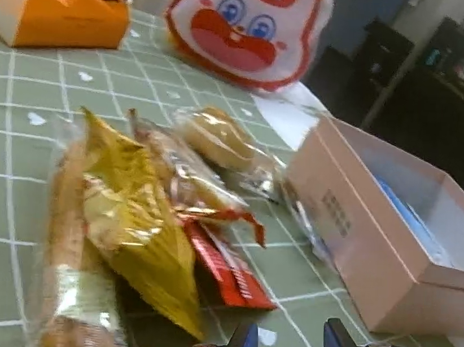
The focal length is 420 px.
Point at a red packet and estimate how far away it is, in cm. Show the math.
Position in the image: (238, 285)
Edges: (193, 220), (253, 308)
Apparent span = sqrt((253 - 193)**2 + (308 - 220)**2) = 107 px
True span ~ 5.4 cm
Depth = focal length * true span / apparent span = 420 * 5.4 / 107 = 21.2 cm
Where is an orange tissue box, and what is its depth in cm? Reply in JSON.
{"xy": [38, 3], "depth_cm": 29.5}
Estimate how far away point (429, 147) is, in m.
2.069
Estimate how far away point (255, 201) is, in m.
0.324
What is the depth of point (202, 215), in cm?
21.2
